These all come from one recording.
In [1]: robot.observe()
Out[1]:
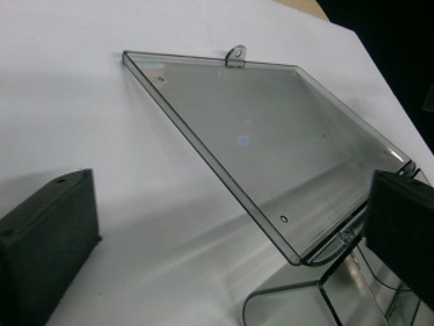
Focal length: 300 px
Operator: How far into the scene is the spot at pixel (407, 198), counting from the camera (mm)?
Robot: 77
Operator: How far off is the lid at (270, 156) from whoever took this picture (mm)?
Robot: 193
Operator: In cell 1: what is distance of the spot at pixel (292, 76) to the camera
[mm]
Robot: 268
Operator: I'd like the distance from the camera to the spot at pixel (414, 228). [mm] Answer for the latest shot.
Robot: 75
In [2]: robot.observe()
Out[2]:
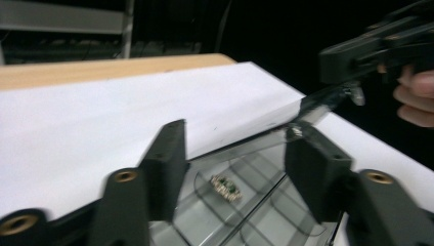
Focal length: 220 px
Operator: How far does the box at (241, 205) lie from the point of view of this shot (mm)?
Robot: 232
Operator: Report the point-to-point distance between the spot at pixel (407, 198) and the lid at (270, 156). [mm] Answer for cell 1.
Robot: 117
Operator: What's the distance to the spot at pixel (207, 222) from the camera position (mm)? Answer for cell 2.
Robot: 206
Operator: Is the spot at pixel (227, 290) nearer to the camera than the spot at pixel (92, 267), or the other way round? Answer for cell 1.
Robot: spot at pixel (92, 267)
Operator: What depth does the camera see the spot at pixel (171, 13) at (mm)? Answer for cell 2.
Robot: 2128
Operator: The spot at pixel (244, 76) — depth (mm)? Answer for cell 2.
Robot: 521
